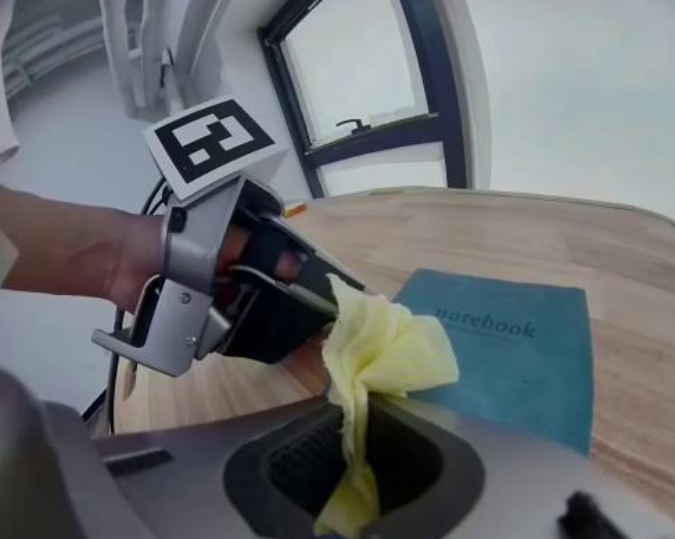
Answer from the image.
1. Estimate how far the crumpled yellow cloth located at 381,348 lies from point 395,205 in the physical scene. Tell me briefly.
About 39.0 cm.
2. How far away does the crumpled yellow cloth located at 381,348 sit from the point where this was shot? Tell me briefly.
About 10.1 cm.
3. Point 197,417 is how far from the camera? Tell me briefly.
About 14.2 cm from the camera.
